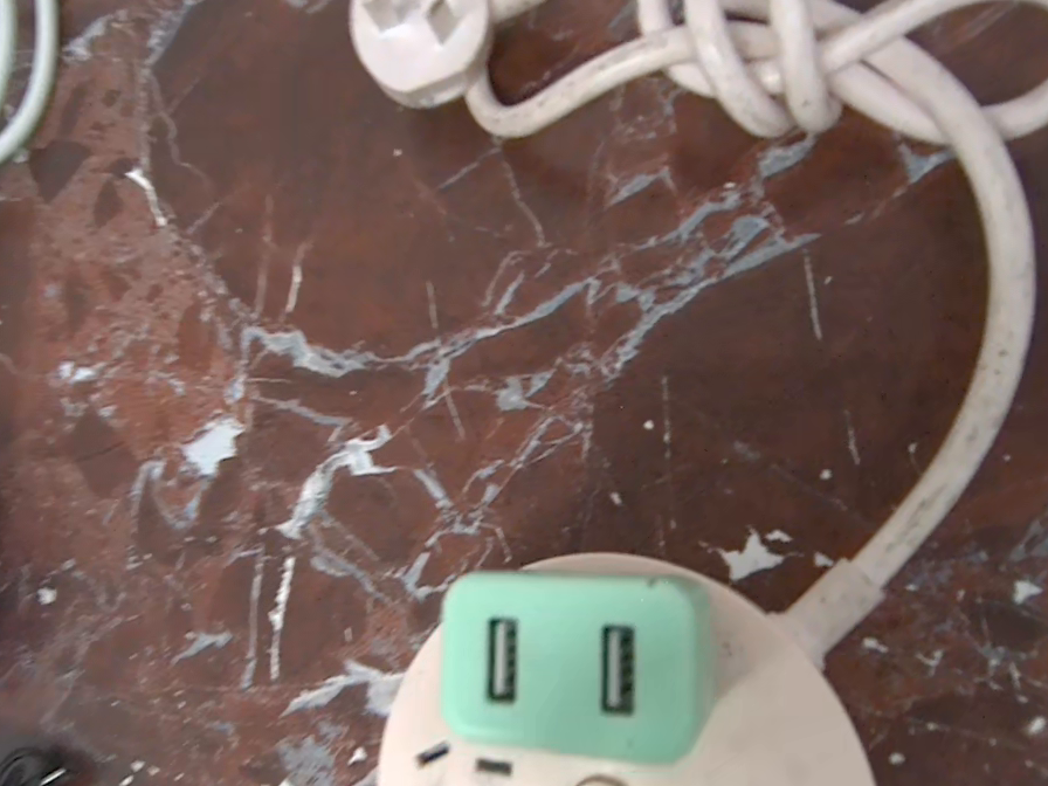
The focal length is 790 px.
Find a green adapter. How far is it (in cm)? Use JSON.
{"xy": [577, 660], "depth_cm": 12.1}
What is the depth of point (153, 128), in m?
0.276
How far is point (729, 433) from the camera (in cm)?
18.7
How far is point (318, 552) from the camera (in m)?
0.227
